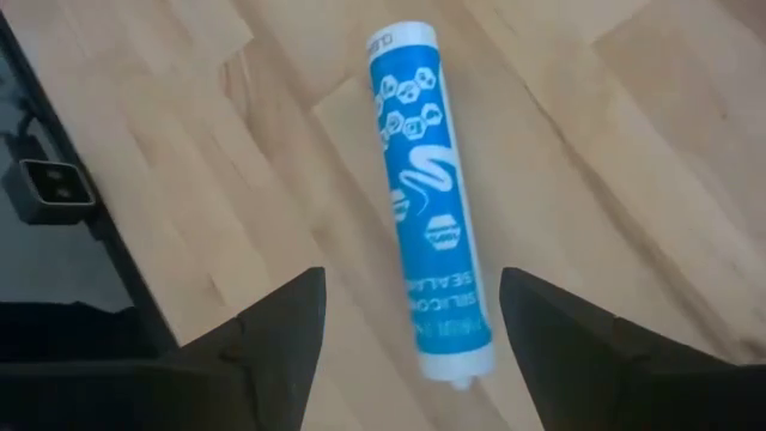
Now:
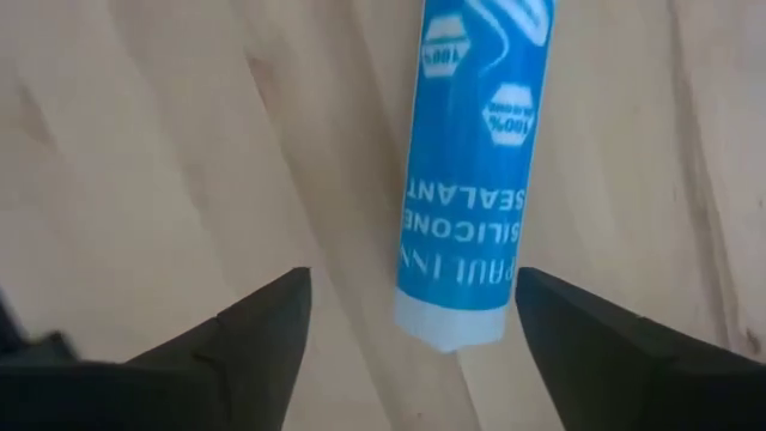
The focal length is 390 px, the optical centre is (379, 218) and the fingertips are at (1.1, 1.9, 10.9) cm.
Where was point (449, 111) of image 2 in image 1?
[407, 239]
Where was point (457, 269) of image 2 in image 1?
[438, 328]
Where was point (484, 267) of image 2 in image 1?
[455, 324]
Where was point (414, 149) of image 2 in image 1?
[403, 263]
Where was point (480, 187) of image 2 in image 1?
[436, 276]
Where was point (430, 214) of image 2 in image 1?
[415, 299]
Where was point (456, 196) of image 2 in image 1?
[425, 285]
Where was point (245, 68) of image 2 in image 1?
[310, 237]
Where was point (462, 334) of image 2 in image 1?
[459, 370]
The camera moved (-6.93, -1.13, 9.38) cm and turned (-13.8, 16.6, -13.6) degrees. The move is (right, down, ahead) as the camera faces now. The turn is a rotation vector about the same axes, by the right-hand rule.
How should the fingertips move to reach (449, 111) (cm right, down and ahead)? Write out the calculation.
Match in image 1: (407, 239)
Lens distortion: small
Corrected for the turn = (407, 239) rotated by (13.8, -16.6, 13.6) degrees = (298, 136)
Shift in x = 298 − 449 = -151 px
Pixels from centre = 298 − 379 = -81 px
Depth = (focal length × move right − pixels from centre × move ahead) ÷ shift = (390 × (-6.93) − (-81) × 9.38) ÷ (-151) = (-2702.7 − (-759.78)) ÷ (-151) = -1942.92 ÷ (-151) = 12.9 cm
Right of the camera = (x − centre x) × depth ÷ focal length = (449 − 379) × 12.9 ÷ 390 = 2.3 cm
Down from the camera = (y − centre y) × depth ÷ focal length = (111 − 218) × 12.9 ÷ 390 = -3.5 cm
From the fingertips = (right, down, depth) − fingertips = (2.3, -3.5, 12.9) − (1.1, 1.9, 10.9) = (1.2, -5.4, 2.0) cm
If I closed now, would that point be between the fingertips? no
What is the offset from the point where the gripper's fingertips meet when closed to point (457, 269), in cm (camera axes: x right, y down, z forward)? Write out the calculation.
Match in image 1: (438, 328)
Lens distortion: small
Corrected for the turn = (438, 328) rotated by (13.8, -16.6, 13.6) degrees = (309, 229)
Shift in x = 309 − 457 = -148 px
Pixels from centre = 309 − 379 = -70 px
Depth = (focal length × move right − pixels from centre × move ahead) ÷ shift = (390 × (-6.93) − (-70) × 9.38) ÷ (-148) = (-2702.7 − (-656.6)) ÷ (-148) = -2046.1 ÷ (-148) = 13.8 cm
Right of the camera = (x − centre x) × depth ÷ focal length = (457 − 379) × 13.8 ÷ 390 = 2.8 cm
Down from the camera = (y − centre y) × depth ÷ focal length = (269 − 218) × 13.8 ÷ 390 = 1.8 cm
From the fingertips = (right, down, depth) − fingertips = (2.8, 1.8, 13.8) − (1.1, 1.9, 10.9) = (1.7, -0.1, 2.9) cm
If I closed now, would that point be between the fingertips? no
